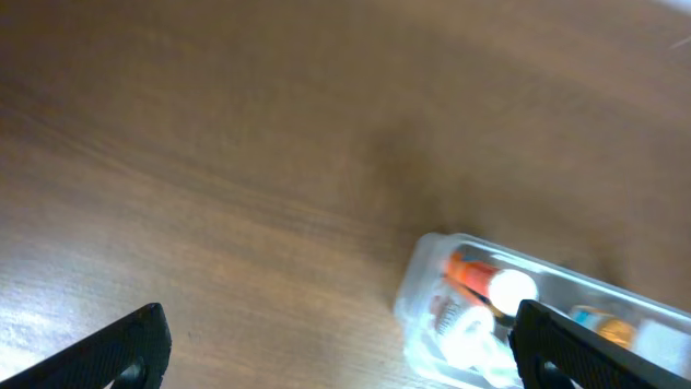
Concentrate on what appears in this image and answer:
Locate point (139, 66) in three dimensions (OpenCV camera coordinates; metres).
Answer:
(-0.226, -0.141, 0.385)

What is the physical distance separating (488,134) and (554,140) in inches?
3.48

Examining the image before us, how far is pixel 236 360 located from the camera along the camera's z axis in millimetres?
402

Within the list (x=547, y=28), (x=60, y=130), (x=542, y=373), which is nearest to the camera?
(x=542, y=373)

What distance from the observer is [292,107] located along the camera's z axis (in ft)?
1.32

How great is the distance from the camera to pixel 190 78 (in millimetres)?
391

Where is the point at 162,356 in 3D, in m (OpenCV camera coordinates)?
(-0.048, 0.043, 0.093)

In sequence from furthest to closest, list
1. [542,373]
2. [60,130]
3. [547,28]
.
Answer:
[547,28] → [60,130] → [542,373]

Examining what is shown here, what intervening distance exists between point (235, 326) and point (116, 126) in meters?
0.26

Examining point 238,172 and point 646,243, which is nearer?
point 238,172

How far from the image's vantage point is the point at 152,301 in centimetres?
39.1

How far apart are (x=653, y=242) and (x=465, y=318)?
0.33m

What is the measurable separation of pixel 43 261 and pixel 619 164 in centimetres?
68.9

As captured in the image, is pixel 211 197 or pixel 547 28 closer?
pixel 211 197

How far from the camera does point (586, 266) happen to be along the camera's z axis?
447mm

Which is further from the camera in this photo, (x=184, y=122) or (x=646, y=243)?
(x=646, y=243)

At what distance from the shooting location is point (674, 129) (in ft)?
1.50

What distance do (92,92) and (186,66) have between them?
104mm

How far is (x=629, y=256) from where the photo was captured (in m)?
0.45

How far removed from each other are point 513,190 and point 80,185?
1.628ft

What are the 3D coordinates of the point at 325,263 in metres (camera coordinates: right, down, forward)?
(-0.023, 0.080, 0.411)

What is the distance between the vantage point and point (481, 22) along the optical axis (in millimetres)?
427

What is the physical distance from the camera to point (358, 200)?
0.41 m
